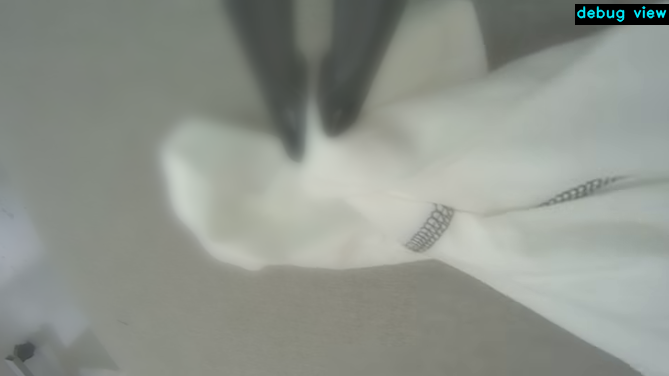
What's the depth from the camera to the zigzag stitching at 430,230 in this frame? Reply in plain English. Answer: Maybe 0.138 meters.
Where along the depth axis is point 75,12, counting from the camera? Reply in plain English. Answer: 0.193 meters, roughly.
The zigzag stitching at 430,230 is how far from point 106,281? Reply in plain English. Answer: My estimate is 0.296 meters.
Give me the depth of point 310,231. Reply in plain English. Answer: About 0.159 meters from the camera.
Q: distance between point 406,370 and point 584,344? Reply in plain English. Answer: roughly 0.120 meters
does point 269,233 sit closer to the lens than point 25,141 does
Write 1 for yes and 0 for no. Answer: 1
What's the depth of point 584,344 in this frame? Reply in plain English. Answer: Looks like 0.217 meters.
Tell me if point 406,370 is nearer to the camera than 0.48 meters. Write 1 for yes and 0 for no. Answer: 1
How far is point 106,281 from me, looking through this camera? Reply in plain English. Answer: I'd estimate 0.299 meters.
